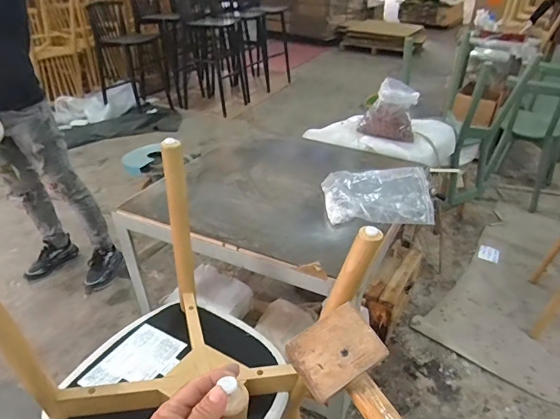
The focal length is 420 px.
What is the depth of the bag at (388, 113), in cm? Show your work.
Edges: (396, 79), (383, 138)
Real size ≈ 25.1 cm
Apparent size = √((396 − 383)² + (138 − 79)²) = 60 px
Distance from the camera = focal length × real size / apparent size = 420 × 25.1 / 60 = 175.7 cm
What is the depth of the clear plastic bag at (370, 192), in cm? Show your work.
Edges: (323, 196), (431, 196)
Real size ≈ 33.8 cm
Apparent size = 431 − 323 = 108 px
Distance from the camera = focal length × real size / apparent size = 420 × 33.8 / 108 = 131.4 cm
